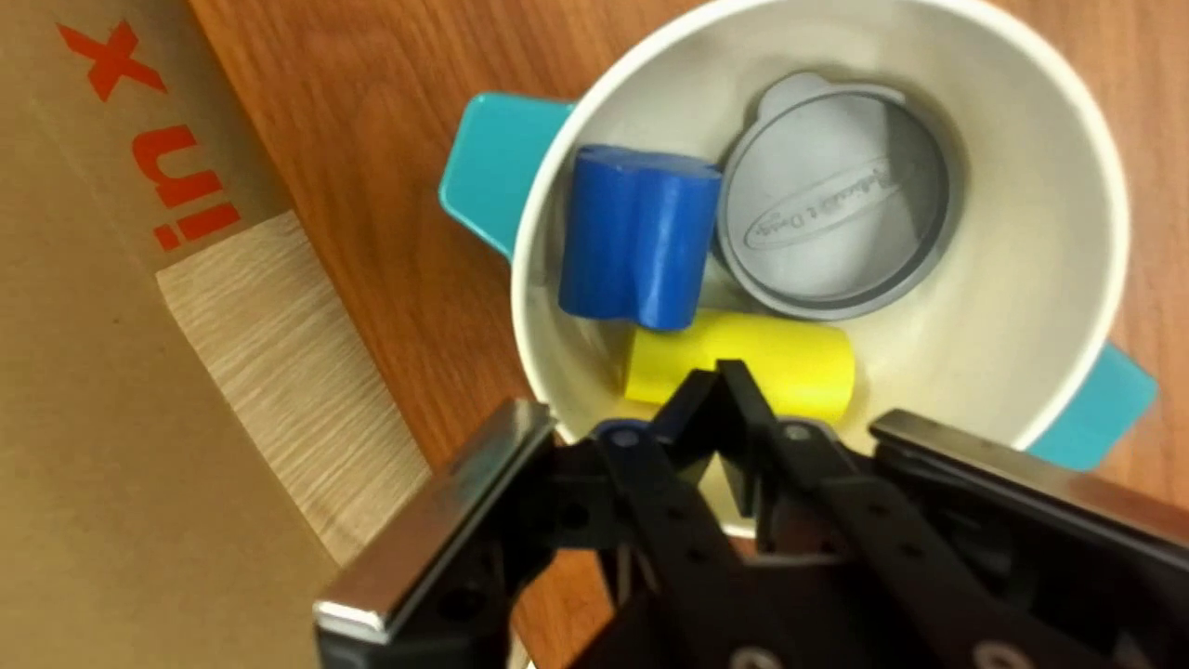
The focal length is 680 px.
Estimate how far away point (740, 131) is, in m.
0.188
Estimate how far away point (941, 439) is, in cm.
12.2
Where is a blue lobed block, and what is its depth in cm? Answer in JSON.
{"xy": [639, 237], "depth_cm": 16.0}
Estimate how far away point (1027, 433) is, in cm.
15.1
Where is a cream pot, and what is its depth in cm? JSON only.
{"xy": [1104, 214], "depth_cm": 13.6}
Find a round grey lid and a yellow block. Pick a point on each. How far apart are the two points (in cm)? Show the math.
Round grey lid: pixel (835, 204), depth ≈ 19.4 cm
Yellow block: pixel (794, 364), depth ≈ 18.8 cm
Offset across the image ≈ 4.7 cm
Depth offset = 19.4 - 18.8 = 0.6 cm
Distance = √(offset across the image² + depth offset²) = √(4.7² + 0.6²) = 4.7 cm
